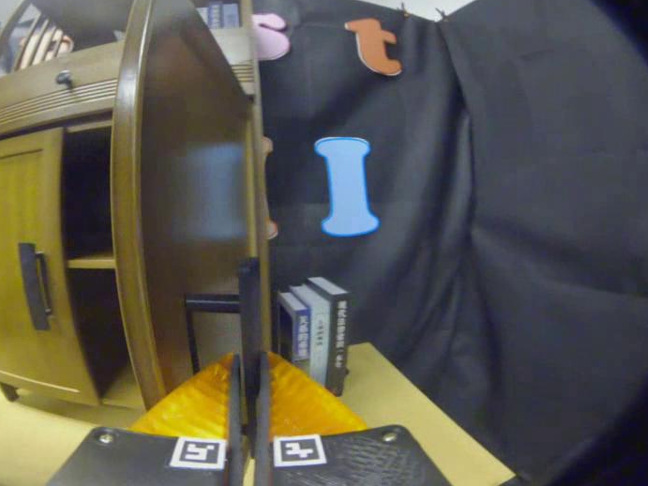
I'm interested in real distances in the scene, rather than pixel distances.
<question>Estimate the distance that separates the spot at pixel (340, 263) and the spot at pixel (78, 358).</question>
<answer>Roughly 0.67 meters.</answer>
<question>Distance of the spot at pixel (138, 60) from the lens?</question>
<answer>The camera is 0.11 meters from the spot at pixel (138, 60).</answer>
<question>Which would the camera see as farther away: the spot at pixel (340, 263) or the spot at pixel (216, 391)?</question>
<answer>Looks like the spot at pixel (340, 263).</answer>
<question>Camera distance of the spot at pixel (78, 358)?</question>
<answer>About 0.30 meters from the camera.</answer>
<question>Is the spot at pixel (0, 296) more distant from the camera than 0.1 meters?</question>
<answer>yes</answer>
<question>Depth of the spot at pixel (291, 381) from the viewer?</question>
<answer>Roughly 0.11 meters from the viewpoint.</answer>
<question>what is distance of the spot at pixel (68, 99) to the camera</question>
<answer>That's 0.26 meters.</answer>
